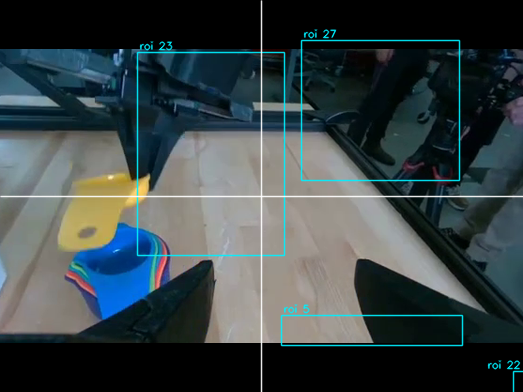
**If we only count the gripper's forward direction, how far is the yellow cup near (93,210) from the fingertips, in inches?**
4.5 inches

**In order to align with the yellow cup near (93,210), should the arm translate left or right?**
left

